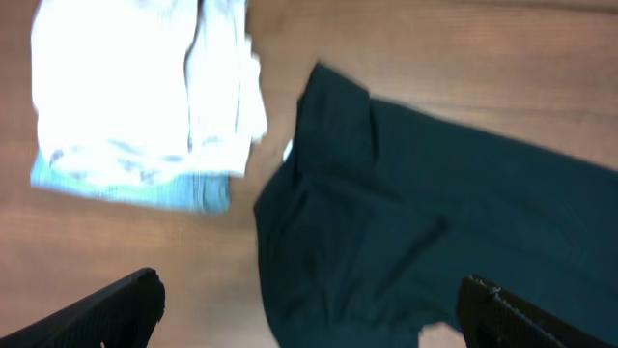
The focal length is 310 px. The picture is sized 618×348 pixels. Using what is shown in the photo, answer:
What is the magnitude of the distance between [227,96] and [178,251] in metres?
0.225

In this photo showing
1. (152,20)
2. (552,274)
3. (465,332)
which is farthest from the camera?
(552,274)

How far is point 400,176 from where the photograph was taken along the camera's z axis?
1.465ft

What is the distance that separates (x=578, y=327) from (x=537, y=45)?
0.406 metres

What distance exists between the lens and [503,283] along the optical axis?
0.433m

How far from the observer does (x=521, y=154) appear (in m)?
0.452

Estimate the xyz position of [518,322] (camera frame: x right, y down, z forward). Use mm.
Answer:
(46, 33, 69)

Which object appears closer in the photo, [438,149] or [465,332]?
[465,332]

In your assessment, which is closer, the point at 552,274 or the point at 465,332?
the point at 465,332

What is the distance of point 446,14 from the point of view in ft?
1.551

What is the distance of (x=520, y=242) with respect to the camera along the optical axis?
0.439 metres

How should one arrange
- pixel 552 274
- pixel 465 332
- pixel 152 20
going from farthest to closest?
pixel 552 274
pixel 152 20
pixel 465 332

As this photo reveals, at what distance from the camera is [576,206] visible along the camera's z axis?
1.459ft

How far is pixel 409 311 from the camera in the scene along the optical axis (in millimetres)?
430

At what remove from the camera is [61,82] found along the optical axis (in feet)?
1.230

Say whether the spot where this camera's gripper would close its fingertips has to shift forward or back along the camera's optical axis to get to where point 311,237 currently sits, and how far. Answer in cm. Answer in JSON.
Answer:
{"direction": "forward", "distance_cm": 34.1}

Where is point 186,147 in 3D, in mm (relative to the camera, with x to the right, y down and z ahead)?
(-154, -34, 391)

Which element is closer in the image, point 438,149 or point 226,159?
point 226,159

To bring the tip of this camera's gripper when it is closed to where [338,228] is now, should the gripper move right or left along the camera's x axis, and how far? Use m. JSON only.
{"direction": "right", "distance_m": 0.040}

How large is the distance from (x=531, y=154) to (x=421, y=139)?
0.533ft

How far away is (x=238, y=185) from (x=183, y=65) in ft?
0.558

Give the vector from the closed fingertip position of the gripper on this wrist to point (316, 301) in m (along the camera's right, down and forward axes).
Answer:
(0.009, 0.138, 0.331)

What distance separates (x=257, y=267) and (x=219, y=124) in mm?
200

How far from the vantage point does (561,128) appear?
45.7cm

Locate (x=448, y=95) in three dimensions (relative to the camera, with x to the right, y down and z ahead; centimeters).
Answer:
(20.4, -11.7, 46.1)

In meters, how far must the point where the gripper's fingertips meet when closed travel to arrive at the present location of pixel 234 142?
0.339

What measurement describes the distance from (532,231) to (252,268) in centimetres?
39.8
